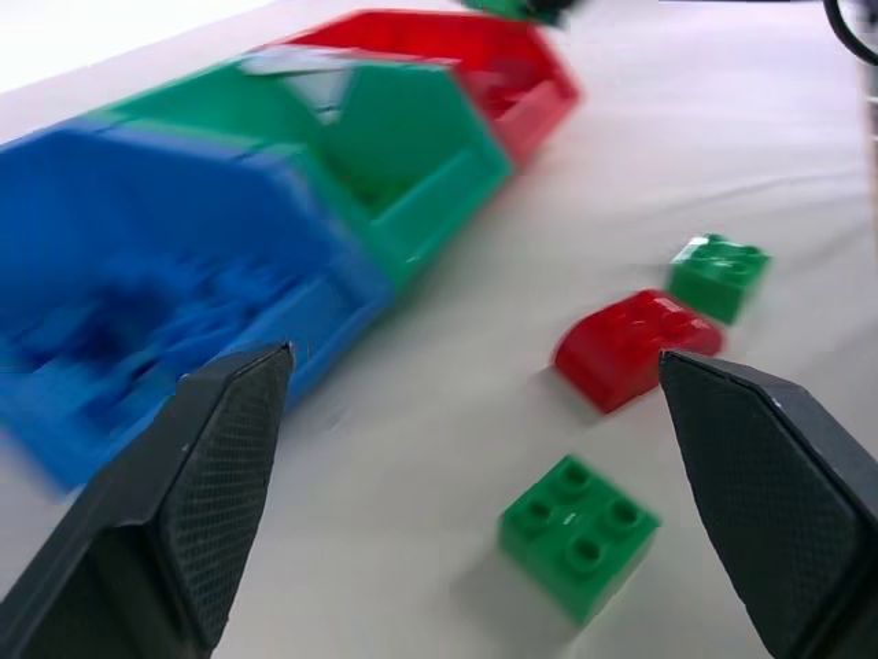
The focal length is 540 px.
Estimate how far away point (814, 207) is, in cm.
29.5
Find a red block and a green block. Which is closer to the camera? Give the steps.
Red block: at (608, 356), depth: about 19.9 cm
Green block: at (574, 532), depth: about 14.6 cm
Comparison: 14.6 < 19.9
Answer: green block
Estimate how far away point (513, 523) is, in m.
0.149
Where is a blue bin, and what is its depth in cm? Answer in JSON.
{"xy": [159, 253], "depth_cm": 26.1}
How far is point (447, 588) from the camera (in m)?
0.159
